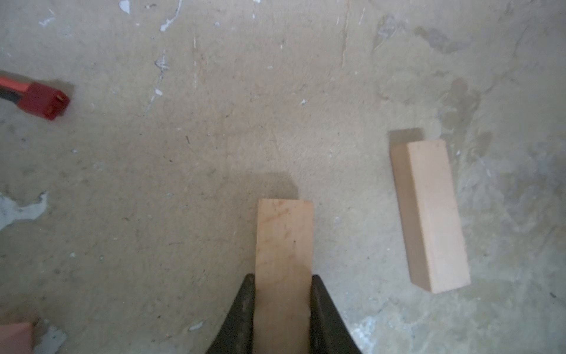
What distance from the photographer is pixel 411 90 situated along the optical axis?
130mm

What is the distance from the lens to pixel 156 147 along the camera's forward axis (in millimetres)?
102

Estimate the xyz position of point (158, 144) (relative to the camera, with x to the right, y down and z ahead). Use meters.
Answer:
(-0.064, -0.015, 0.102)

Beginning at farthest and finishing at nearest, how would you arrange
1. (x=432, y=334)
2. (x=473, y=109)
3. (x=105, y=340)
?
(x=473, y=109) → (x=432, y=334) → (x=105, y=340)

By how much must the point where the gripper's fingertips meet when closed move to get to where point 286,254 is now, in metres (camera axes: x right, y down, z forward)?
(0.003, -0.018, -0.007)

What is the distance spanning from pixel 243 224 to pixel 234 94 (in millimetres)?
67

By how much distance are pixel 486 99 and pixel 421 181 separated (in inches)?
3.63

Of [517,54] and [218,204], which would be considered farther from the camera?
[517,54]

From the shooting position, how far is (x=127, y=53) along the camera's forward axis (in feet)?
0.343

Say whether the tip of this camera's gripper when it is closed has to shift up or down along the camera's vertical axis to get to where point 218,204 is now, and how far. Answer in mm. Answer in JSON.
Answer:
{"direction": "up", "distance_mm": 36}

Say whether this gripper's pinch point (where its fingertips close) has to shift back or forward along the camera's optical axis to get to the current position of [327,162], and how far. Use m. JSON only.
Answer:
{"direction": "forward", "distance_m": 0.021}

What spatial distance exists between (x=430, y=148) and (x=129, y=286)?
168 mm

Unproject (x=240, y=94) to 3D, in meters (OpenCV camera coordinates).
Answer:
(-0.023, -0.042, 0.112)

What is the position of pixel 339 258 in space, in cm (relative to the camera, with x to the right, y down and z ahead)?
(3.2, 4.3, 11.0)

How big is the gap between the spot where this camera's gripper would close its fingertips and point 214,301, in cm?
3.4

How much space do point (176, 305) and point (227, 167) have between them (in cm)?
6.7

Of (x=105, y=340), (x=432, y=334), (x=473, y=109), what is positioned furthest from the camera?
(x=473, y=109)

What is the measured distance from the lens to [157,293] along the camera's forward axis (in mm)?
95

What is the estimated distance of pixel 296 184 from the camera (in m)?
0.111

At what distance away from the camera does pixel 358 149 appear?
0.119m

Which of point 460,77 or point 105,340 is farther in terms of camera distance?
point 460,77

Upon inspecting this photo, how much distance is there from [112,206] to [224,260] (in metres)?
0.059

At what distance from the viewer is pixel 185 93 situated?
4.21 inches

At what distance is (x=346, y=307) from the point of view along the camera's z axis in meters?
0.108

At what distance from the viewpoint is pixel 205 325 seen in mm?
97

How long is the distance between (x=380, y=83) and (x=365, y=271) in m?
0.107
